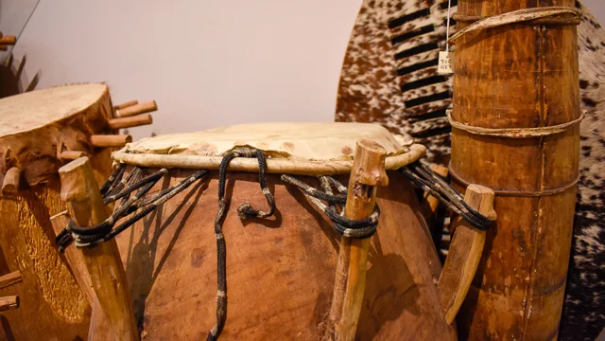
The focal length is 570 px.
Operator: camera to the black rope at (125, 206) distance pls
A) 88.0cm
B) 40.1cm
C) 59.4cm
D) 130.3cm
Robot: C) 59.4cm
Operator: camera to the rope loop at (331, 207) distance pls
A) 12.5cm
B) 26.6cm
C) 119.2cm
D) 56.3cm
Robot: D) 56.3cm
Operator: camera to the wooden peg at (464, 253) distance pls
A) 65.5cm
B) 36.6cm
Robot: A) 65.5cm
